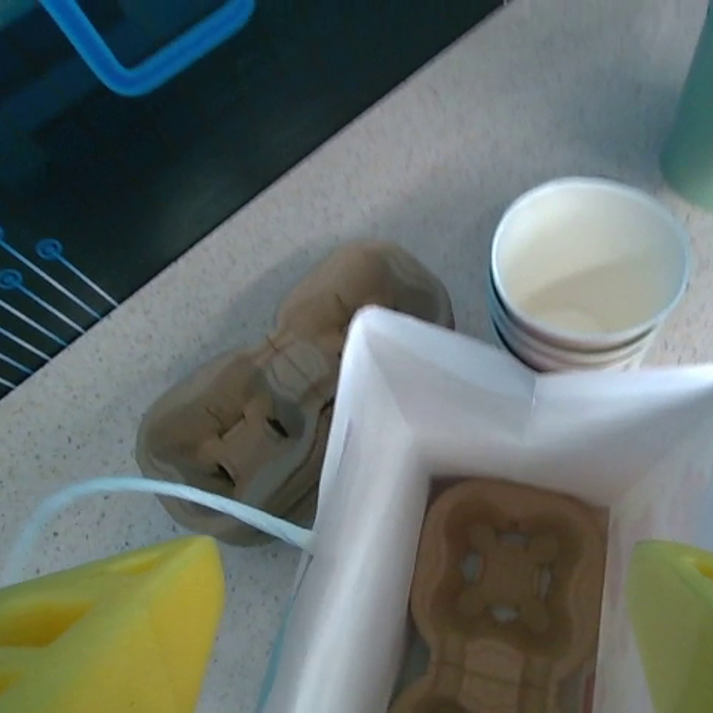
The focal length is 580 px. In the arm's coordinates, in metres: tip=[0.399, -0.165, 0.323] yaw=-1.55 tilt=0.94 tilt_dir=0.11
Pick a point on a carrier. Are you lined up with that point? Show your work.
Carrier: pixel (504, 588)
Where the gripper would land if lowered vertically: (484, 625)
Offset right in the picture: about 0.012 m
Offset up in the picture: about 0.022 m
Picture right, in the arm's axes = (cos(yaw), sin(yaw)) = (cos(-1.55), sin(-1.55)) = (0.021, -1.000)
Picture up, in the arm's axes = (-sin(yaw), cos(yaw)) = (1.000, 0.021)
Move = offset right * picture right + offset up * picture up = 0.012 * (0.021, -1.000) + 0.022 * (1.000, 0.021) = (0.022, -0.012) m
Target = tip + move = (0.399, -0.165) + (0.022, -0.012) = (0.421, -0.177) m
Distance to move = sqrt(0.022^2 + (-0.012)^2) = 0.025 m
Lined up (within 0.02 m)? 0.025 >= 0.02, so no
